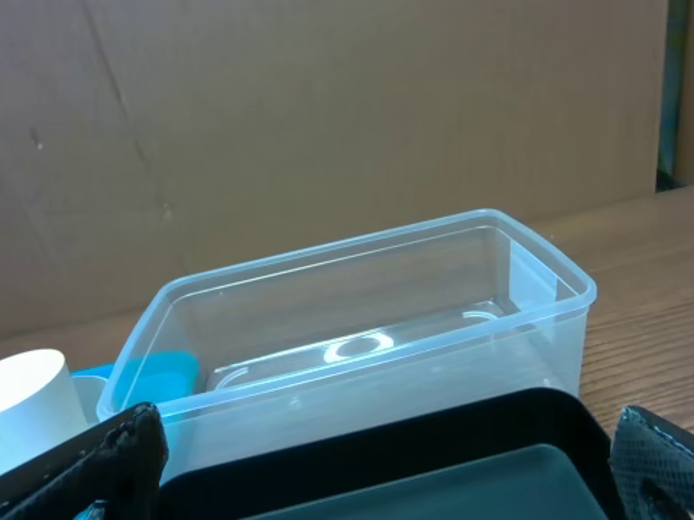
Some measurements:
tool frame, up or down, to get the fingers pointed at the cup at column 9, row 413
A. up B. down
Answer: B
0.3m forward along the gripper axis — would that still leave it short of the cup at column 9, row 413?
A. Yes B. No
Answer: B
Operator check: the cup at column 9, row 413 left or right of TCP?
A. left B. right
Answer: A
